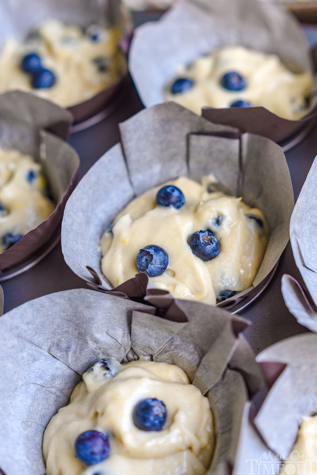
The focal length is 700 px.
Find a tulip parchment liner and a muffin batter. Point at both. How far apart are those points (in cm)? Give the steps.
Tulip parchment liner: at (164, 161), depth ~ 29.3 cm
Muffin batter: at (175, 238), depth ~ 26.6 cm
Offset in the image plane ~ 3.2 cm
Depth offset = 29.3 - 26.6 = 2.7 cm
Total distance = sqrt(offset in the image plane**2 + depth offset**2) = sqrt(3.2**2 + 2.7**2) = 4.2 cm
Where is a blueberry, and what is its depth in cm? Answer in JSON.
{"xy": [92, 447], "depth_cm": 22.5}
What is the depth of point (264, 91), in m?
0.326
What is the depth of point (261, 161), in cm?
27.8
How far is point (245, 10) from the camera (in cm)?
33.9
